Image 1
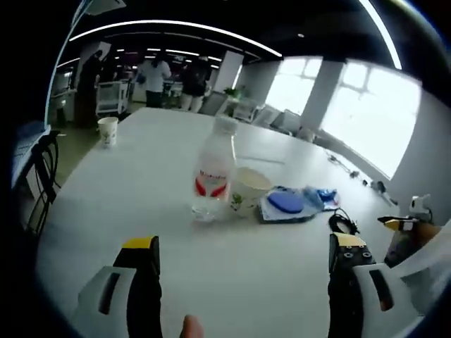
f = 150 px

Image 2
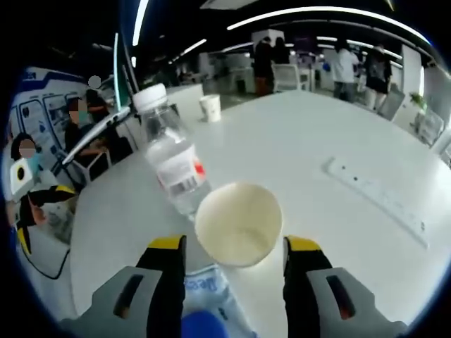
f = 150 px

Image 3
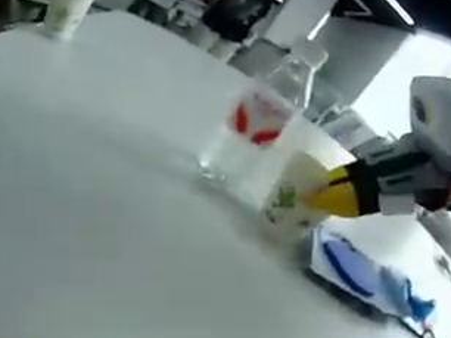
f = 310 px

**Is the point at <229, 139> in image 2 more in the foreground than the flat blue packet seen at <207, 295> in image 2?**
no

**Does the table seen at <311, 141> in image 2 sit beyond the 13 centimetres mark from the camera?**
yes

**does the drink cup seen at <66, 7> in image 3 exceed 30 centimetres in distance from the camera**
yes

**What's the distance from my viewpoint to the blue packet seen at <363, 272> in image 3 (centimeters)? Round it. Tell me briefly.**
37 centimetres from the camera.

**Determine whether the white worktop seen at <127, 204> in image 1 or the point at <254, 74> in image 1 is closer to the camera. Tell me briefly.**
The white worktop seen at <127, 204> in image 1 is nearer the lens.

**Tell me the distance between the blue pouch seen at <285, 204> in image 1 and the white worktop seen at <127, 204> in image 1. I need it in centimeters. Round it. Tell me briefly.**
Somewhere around 35 centimetres.

